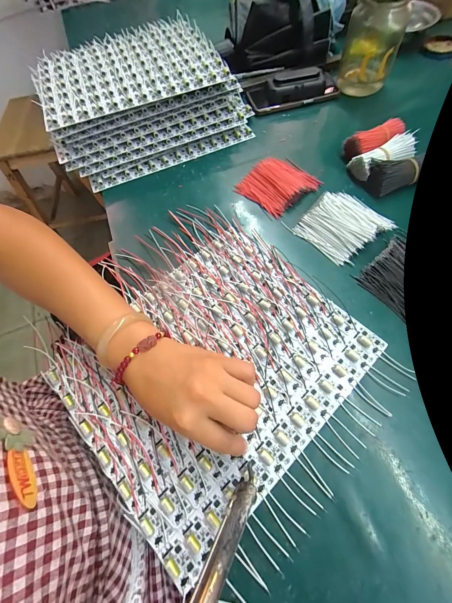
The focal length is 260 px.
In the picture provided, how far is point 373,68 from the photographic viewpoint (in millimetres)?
459

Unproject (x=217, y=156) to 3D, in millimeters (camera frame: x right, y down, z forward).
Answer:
(-14, -247, 446)

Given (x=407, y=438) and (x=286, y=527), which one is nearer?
(x=286, y=527)

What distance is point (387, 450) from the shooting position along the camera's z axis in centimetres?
24.1

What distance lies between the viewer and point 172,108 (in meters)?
0.420

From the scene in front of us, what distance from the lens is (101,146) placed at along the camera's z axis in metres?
0.412

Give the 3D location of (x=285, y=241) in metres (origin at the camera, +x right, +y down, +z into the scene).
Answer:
(0.081, -0.082, 0.359)

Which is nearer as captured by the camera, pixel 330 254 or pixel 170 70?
pixel 330 254

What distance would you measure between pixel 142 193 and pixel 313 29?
1.412ft

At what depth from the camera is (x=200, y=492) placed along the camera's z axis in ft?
0.777

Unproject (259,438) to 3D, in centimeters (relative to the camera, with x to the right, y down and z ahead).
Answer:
(3.3, 13.3, 25.3)

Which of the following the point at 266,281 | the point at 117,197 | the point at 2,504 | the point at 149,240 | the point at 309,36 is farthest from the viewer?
the point at 309,36

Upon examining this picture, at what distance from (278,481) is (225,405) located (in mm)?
103

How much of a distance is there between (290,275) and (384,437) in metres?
0.193

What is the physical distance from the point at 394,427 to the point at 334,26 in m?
0.707

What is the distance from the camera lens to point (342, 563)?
210 millimetres

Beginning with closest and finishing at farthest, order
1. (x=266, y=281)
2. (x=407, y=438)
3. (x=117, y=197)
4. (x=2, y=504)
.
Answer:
(x=2, y=504) → (x=407, y=438) → (x=266, y=281) → (x=117, y=197)

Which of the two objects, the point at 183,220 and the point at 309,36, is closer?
the point at 183,220

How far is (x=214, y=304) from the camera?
31.3 centimetres

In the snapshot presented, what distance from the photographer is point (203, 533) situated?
0.736 feet

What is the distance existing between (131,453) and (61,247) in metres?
0.224

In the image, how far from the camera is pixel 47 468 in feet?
0.656

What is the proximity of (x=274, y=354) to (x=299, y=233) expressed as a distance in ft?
0.571
